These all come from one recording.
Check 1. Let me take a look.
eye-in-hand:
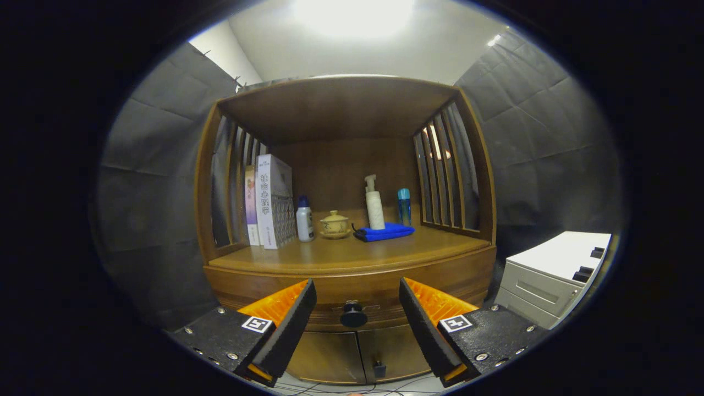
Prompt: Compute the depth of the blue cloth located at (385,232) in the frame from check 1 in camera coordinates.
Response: Approximately 42.8 centimeters.

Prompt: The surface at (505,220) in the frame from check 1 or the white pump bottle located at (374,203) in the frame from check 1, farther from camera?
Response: The surface at (505,220) in the frame from check 1 sits farther back.

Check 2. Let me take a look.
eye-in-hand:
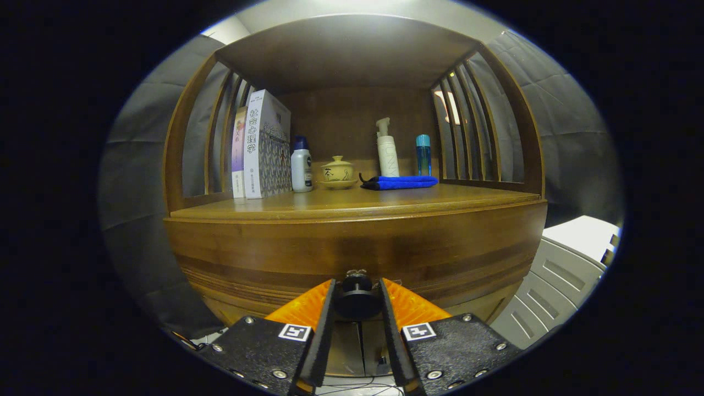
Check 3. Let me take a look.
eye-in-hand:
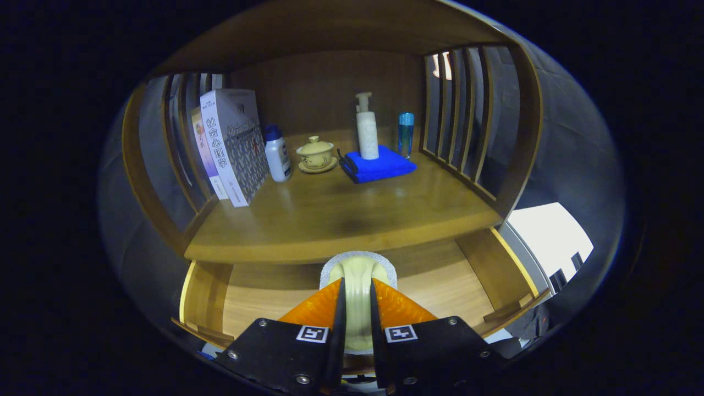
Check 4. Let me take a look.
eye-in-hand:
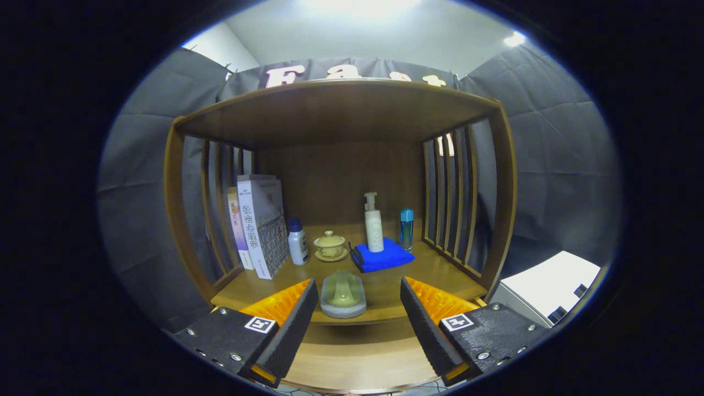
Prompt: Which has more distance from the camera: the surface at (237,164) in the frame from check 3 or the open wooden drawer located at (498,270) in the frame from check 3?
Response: I think the surface at (237,164) in the frame from check 3.

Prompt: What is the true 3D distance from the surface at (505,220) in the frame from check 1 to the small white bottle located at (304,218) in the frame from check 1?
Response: About 105.1 centimeters, straight-line.

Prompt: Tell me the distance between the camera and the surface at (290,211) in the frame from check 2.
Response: Somewhere near 15.5 centimeters.

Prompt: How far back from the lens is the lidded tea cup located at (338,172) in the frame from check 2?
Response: 36.7 centimeters.

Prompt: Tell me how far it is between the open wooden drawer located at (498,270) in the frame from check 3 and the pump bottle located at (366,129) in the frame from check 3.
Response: Close to 39.6 centimeters.

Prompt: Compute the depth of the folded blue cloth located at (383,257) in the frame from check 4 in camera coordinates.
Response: Somewhere near 41.7 centimeters.

